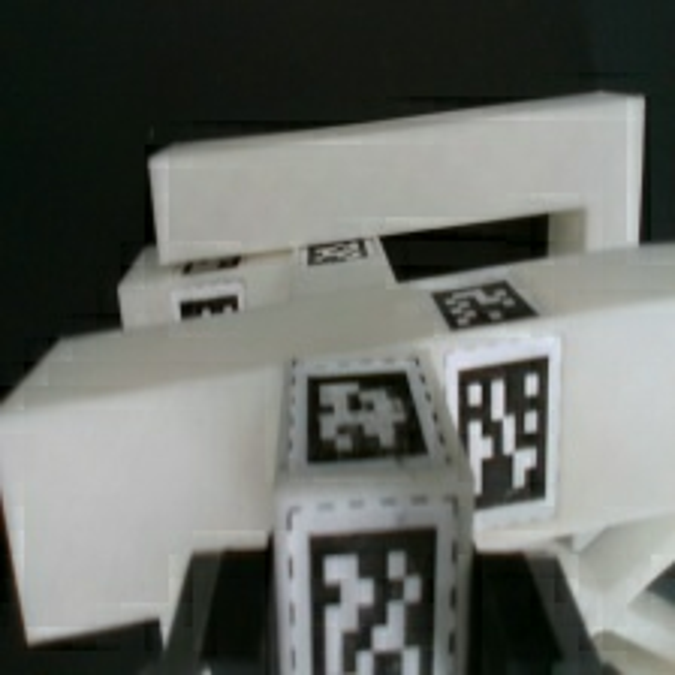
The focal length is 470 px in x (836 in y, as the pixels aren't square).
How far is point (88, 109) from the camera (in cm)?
18.4
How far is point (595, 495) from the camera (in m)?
0.12
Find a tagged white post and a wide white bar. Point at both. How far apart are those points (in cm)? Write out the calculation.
Tagged white post: pixel (369, 483), depth ≈ 6.9 cm
Wide white bar: pixel (167, 408), depth ≈ 10.9 cm
Offset in the image plane ≈ 4.4 cm
Depth offset = 10.9 - 6.9 = 4.0 cm
Total distance = √(offset in the image plane² + depth offset²) = √(4.4² + 4.0²) = 5.9 cm
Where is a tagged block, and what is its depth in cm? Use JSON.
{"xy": [498, 408], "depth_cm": 11.0}
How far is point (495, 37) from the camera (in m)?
0.19
